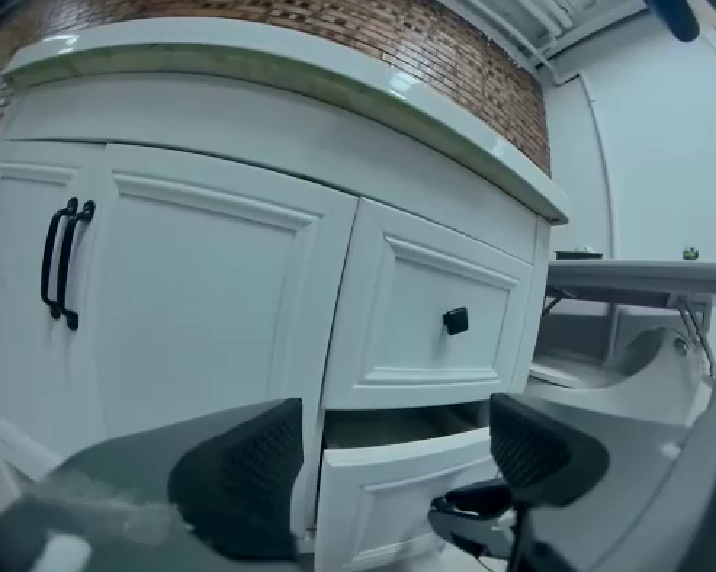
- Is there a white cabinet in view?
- Yes.
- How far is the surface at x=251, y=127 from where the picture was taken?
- Roughly 16.3 cm.
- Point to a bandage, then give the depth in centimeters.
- Bandage not visible.
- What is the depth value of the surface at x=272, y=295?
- Roughly 18.4 cm.
